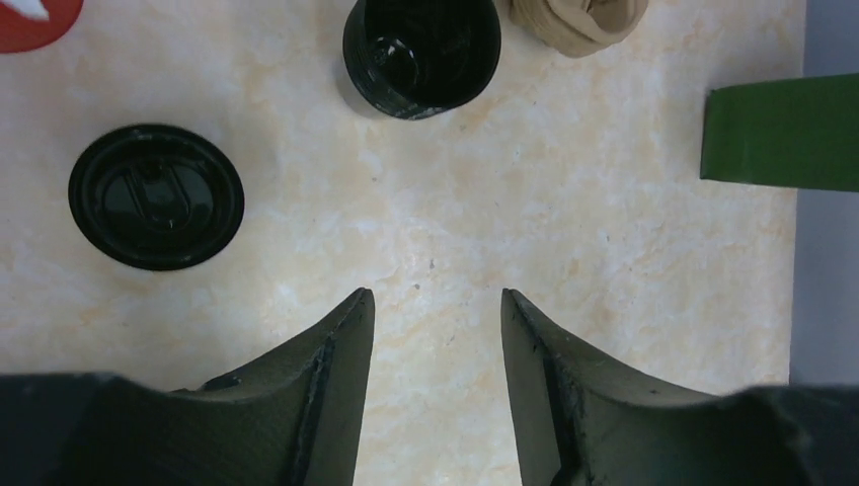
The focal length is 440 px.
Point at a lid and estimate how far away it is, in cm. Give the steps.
Position in the image: (156, 196)
Edges: (156, 125), (156, 269)
Apparent span = 269 − 125 = 144 px
Physical span ≈ 9.0 cm
Depth = focal length × physical span / apparent span = 440 × 9.0 / 144 = 27.5 cm
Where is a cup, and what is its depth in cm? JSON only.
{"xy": [421, 45], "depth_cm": 32.2}
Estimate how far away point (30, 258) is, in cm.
30.2
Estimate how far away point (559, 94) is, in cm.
46.1
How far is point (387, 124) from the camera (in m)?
0.391
